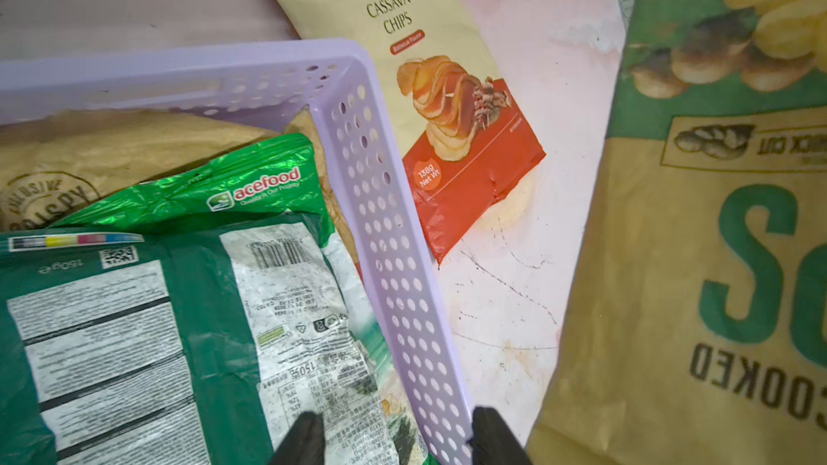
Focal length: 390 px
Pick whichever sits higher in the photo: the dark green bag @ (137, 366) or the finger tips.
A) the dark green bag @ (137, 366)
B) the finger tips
A

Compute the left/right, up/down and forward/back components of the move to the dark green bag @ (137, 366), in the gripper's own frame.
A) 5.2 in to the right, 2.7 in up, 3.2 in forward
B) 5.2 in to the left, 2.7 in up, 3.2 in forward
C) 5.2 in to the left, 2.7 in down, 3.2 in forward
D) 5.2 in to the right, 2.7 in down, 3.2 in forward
C

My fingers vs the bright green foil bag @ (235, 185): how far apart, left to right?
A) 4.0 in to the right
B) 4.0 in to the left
B

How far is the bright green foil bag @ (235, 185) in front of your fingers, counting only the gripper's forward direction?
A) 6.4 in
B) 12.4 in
A

